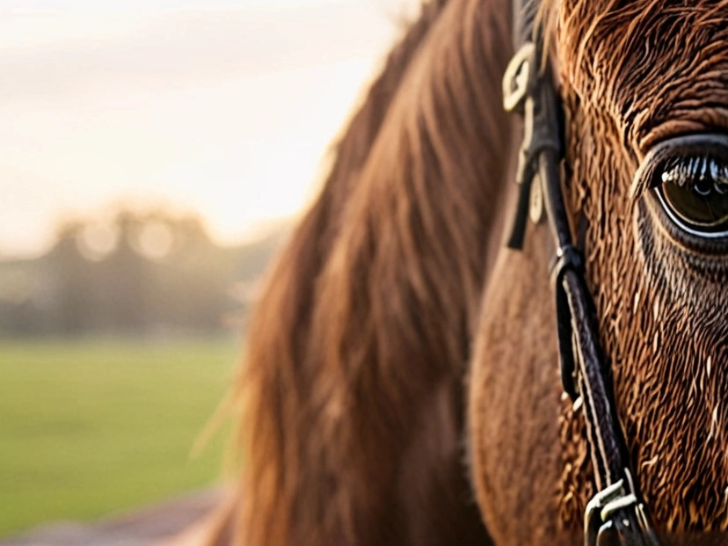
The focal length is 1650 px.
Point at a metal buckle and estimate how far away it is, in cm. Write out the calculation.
Position in the image: (611, 509)
Endpoints: (586, 535), (636, 490)
Apparent size = sqrt((636 - 586)^2 + (535 - 490)^2) = 67 px
True size ≈ 2.4 cm
Distance = focal length * true size / apparent size = 1650 * 2.4 / 67 = 59.1 cm
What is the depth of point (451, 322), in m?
0.726
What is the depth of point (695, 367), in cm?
55.3
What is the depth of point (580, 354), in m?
0.599
